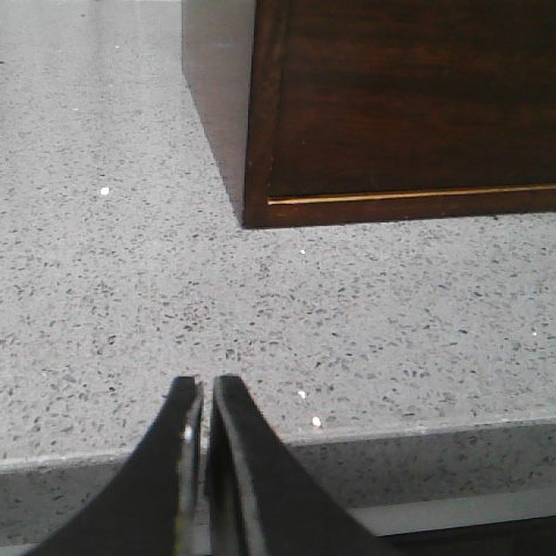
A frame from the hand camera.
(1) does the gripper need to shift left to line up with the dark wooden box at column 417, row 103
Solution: no
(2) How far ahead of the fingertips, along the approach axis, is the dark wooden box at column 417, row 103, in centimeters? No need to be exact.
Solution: Estimated 15cm.
